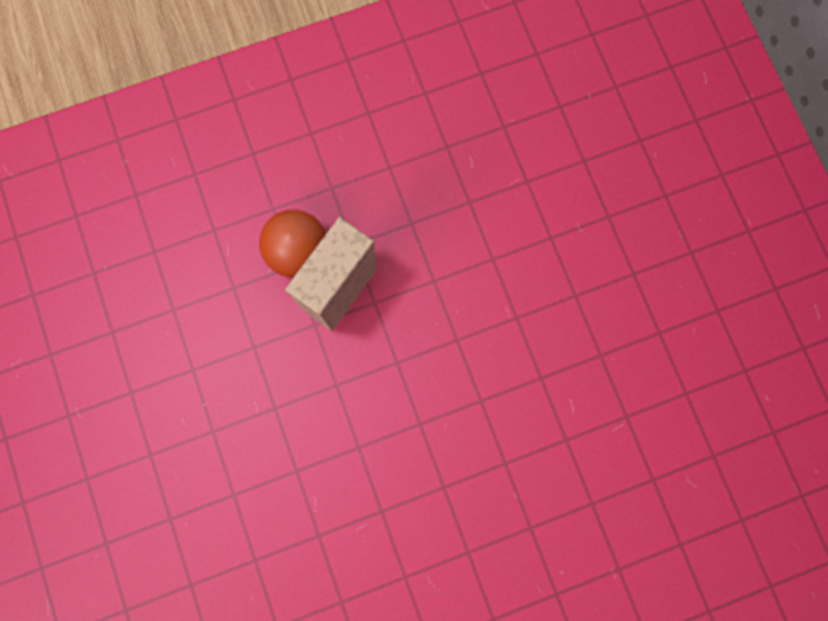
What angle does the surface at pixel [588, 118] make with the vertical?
90 deg
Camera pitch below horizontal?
82 deg
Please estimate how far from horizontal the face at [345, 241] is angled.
0 deg
